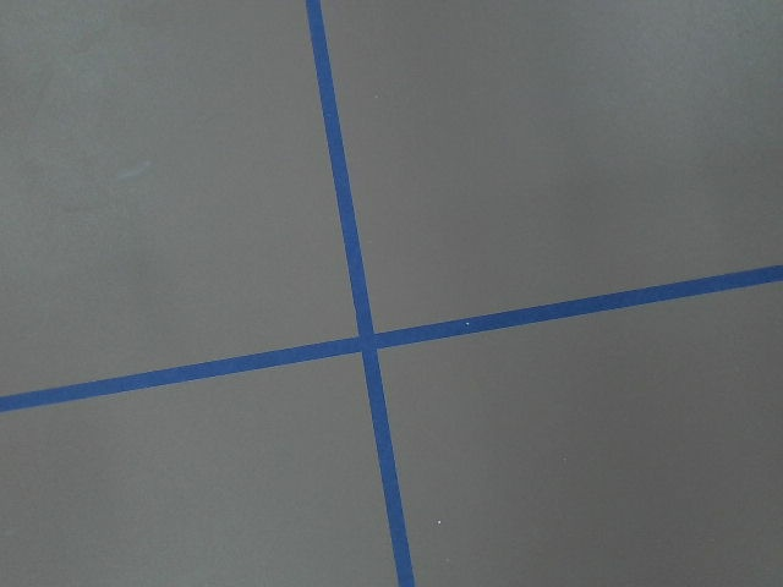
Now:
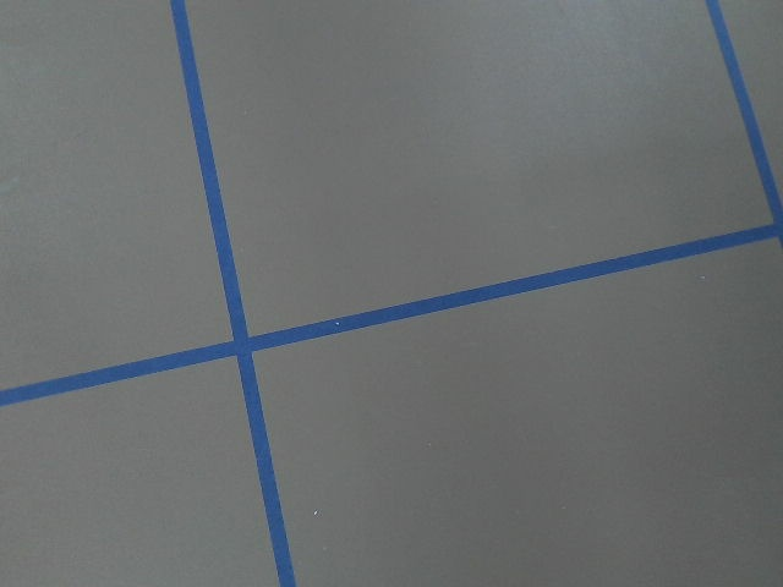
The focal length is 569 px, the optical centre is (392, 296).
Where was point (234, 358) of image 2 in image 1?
[359, 355]
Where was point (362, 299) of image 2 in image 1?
[495, 298]
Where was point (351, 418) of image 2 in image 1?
[480, 425]
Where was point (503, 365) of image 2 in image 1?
[650, 377]
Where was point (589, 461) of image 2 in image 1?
[745, 490]
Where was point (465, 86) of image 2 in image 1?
[617, 66]
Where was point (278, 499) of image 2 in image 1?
[400, 505]
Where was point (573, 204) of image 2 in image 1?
[738, 200]
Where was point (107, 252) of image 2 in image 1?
[234, 240]
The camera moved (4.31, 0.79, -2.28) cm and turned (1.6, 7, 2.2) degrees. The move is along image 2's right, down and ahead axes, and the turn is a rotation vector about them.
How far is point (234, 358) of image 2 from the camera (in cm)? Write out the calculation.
Same point in image 1: (359, 355)
Lens distortion: small
Corrected for the turn = (359, 355) rotated by (-1.6, -7, -2.2) degrees = (291, 375)
Disparity in x = 291 - 234 = 57 px
Pixels from centre = 291 - 392 = -101 px
Depth = (focal length * move right - pixels from centre * move ahead) / disparity = (569 * 4.31 - (-101) * (-2.28)) / 57 = (2452.39 - 230.28) / 57 = 2222.11 / 57 = 39.0 cm
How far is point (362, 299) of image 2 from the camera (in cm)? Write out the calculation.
Same point in image 1: (495, 298)
Lens distortion: small
Corrected for the turn = (495, 298) rotated by (-1.6, -7, -2.2) degrees = (425, 311)
Disparity in x = 425 - 362 = 63 px
Pixels from centre = 425 - 392 = 33 px
Depth = (focal length * move right - pixels from centre * move ahead) / disparity = (569 * 4.31 - 33 * (-2.28)) / 63 = (2452.39 - (-75.24)) / 63 = 2527.63 / 63 = 40.1 cm
